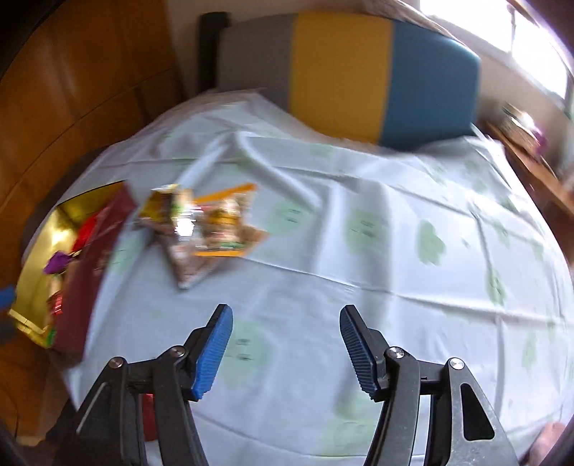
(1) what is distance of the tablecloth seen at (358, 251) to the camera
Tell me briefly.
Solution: Approximately 23.4 centimetres.
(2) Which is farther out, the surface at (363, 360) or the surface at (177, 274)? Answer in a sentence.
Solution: The surface at (177, 274) is the more distant one.
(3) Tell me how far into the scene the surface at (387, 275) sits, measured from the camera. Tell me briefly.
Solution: Close to 21.5 centimetres.
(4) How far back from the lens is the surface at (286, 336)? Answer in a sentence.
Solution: It's roughly 18.7 centimetres from the lens.
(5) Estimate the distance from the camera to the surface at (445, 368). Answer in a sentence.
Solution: The camera is 6.2 centimetres from the surface at (445, 368).
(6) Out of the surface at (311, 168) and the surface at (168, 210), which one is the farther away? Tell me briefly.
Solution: The surface at (311, 168), I'd say.
